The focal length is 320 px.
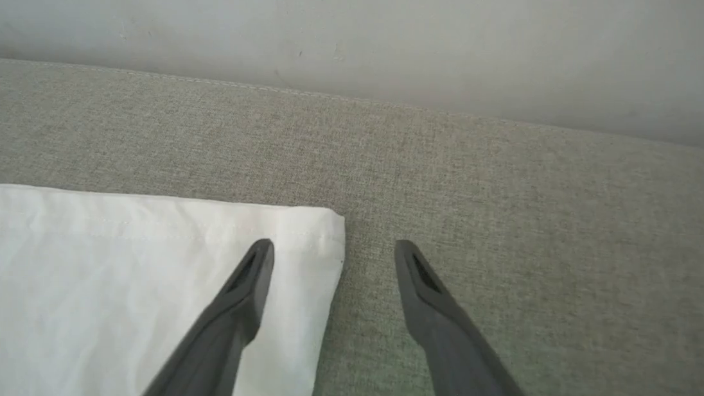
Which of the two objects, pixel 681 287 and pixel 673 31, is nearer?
pixel 681 287

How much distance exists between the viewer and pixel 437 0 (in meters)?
0.186

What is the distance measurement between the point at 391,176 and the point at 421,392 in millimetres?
94

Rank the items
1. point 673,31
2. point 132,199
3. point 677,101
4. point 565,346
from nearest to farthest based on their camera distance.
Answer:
point 565,346 → point 132,199 → point 673,31 → point 677,101

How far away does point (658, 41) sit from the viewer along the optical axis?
181mm

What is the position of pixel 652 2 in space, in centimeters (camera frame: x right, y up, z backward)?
(15.4, 10.0, -16.2)

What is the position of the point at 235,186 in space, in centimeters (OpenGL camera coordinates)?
(-5.9, 0.6, -15.6)

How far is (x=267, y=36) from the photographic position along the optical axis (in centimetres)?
23.3

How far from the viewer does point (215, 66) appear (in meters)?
0.273

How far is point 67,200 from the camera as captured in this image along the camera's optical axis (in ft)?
0.478

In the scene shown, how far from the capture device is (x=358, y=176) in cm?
16.0

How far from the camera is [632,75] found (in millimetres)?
206

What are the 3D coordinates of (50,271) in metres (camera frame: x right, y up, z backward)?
(-0.132, -0.032, -0.126)

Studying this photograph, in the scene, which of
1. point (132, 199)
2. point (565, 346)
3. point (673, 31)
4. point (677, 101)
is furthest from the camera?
point (677, 101)

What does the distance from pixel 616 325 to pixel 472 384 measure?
0.102m

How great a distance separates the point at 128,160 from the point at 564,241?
21.8 centimetres

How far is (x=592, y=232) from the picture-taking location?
144 mm

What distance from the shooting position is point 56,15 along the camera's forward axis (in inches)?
9.66

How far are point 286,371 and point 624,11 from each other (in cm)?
24.2

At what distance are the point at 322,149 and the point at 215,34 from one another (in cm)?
15.1

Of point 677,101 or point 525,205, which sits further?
point 677,101

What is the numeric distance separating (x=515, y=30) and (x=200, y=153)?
197mm

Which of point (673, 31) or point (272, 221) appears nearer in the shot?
point (272, 221)
